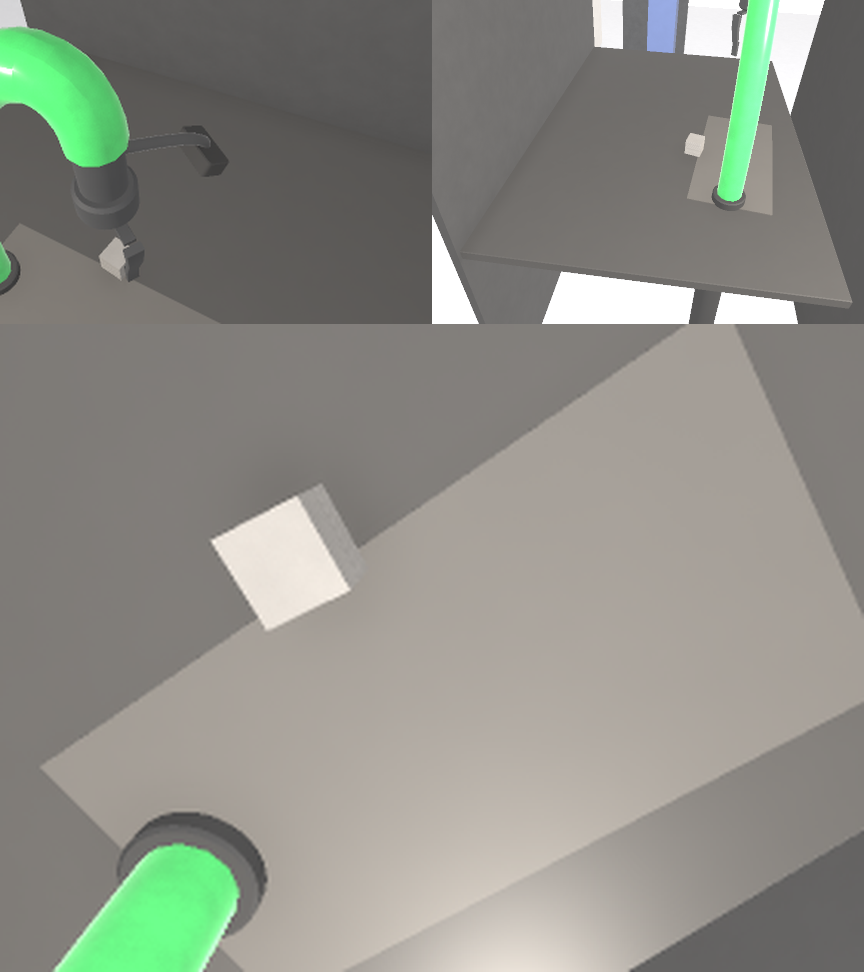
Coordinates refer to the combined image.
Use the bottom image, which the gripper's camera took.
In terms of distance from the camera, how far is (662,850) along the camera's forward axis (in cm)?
48.5

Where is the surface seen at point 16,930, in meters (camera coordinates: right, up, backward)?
(-0.287, -0.200, -0.562)

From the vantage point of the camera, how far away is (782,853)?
476mm

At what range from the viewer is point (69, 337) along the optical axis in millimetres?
439

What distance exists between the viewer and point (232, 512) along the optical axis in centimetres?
45.5

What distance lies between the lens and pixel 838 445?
404 millimetres

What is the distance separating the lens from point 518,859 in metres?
0.50

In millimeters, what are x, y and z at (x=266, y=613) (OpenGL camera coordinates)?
(-80, 14, -414)

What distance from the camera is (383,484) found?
1.444ft

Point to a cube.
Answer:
[292, 559]

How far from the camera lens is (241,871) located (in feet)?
1.64
